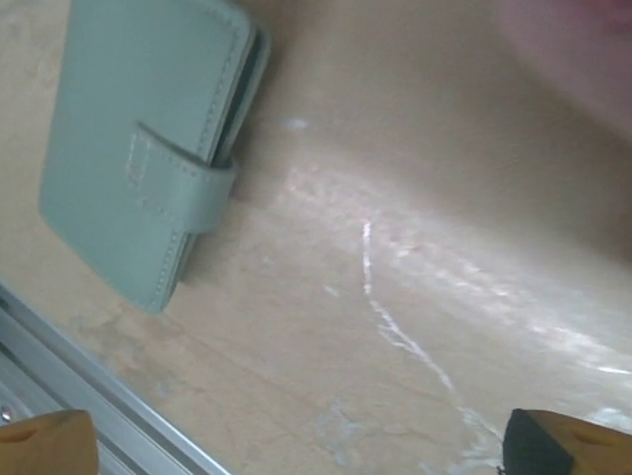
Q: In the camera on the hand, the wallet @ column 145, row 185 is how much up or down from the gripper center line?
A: up 1.4 cm
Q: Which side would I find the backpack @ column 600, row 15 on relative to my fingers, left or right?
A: right
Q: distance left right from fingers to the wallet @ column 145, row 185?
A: left 4.9 cm
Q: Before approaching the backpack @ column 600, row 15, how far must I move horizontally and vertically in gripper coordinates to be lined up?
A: right 6.2 cm / up 6.5 cm
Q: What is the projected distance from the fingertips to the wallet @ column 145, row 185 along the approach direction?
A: 8.7 cm
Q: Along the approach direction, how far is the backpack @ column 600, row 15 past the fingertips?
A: 5.2 cm
